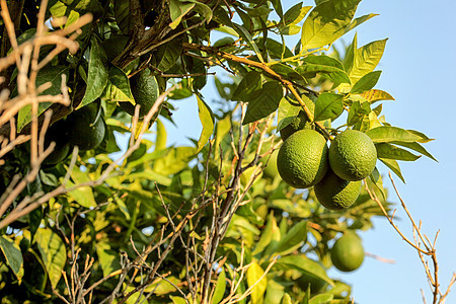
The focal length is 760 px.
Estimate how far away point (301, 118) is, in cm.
103.5
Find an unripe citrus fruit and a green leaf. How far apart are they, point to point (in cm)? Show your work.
Unripe citrus fruit: pixel (303, 159), depth ≈ 97.1 cm
Green leaf: pixel (95, 74), depth ≈ 90.3 cm
Offset in the image plane ≈ 27.1 cm
Depth offset = 97.1 − 90.3 = 6.8 cm
Straight-line distance = √(offset in the image plane² + depth offset²) = √(27.1² + 6.8²) = 27.9 cm
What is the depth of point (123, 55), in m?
0.945
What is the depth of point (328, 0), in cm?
98.0
